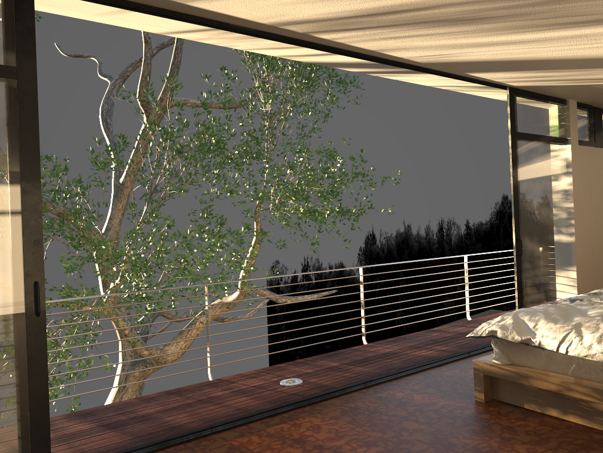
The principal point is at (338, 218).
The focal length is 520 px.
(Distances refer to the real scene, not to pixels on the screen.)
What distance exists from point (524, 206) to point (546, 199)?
42 cm

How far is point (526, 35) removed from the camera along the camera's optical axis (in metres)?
3.08

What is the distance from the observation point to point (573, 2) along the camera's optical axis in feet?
8.01

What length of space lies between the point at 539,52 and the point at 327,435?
9.25 ft

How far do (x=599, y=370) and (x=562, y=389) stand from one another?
237 millimetres

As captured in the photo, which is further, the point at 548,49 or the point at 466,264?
the point at 466,264

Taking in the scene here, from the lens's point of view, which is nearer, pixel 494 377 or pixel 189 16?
pixel 189 16

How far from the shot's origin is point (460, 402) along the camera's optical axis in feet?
11.4

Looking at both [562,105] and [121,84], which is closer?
[562,105]

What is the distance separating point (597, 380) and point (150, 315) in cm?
1124

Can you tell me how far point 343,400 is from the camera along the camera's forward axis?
11.8 ft

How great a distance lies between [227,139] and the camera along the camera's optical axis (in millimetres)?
8362

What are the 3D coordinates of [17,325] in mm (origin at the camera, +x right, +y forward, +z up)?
(-1545, 2507, -516)

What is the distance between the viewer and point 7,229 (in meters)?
2.49

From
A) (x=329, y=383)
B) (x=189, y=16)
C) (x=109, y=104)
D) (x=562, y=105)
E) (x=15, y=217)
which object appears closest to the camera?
(x=15, y=217)

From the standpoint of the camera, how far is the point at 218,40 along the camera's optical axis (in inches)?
150

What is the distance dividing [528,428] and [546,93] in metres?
3.60

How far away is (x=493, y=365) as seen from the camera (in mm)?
3383

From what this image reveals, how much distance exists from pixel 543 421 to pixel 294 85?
6.00 metres

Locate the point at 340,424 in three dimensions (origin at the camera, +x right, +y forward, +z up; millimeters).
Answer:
(15, 3172, -1252)

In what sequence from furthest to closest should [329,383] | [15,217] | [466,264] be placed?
[466,264], [329,383], [15,217]

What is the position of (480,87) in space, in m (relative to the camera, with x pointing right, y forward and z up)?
(1.45, 5.29, 1.33)

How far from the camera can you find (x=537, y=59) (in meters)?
3.74
